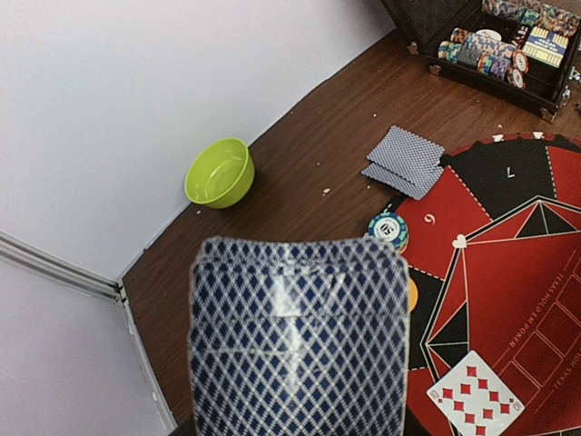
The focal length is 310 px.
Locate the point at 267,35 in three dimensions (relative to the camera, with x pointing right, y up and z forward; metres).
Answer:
(-0.048, 0.285, 0.395)

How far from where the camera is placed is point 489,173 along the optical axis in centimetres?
30.8

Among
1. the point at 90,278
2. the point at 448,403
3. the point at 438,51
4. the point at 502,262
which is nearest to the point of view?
the point at 448,403

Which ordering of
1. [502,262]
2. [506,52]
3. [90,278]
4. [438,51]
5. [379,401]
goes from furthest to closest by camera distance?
[90,278]
[438,51]
[506,52]
[502,262]
[379,401]

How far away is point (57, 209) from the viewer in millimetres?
369

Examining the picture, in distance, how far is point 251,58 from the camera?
0.406 meters

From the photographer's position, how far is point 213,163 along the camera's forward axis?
1.511 feet

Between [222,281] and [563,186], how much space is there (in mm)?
382

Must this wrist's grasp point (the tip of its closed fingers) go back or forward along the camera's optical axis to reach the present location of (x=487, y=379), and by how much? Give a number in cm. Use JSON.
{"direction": "forward", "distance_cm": 13.1}

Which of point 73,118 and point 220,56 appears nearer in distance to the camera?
point 73,118

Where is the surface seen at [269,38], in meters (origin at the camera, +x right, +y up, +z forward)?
(-0.046, 0.282, 0.398)

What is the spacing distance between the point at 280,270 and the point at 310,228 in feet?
1.031

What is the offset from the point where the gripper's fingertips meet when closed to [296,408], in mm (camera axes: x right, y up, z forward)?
(-2, 13, -36)

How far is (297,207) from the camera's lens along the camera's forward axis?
0.398m

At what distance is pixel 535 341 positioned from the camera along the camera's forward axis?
0.721ft

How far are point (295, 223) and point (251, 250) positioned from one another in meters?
0.320

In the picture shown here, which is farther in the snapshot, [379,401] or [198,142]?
[198,142]

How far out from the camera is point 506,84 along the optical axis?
31.1 centimetres

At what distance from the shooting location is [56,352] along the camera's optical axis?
1.024 feet

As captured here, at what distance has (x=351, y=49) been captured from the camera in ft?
1.567

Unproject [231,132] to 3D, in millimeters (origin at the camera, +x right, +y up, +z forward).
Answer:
(-110, 151, 466)

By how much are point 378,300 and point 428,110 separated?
400 millimetres

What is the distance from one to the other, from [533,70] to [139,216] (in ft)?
2.202

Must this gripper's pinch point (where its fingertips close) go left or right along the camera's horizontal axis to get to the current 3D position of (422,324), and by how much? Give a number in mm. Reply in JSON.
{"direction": "right", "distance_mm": 121}

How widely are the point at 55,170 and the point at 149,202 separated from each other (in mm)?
165

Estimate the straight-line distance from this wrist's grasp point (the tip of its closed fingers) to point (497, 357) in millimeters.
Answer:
244

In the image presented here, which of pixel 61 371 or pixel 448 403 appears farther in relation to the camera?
pixel 61 371
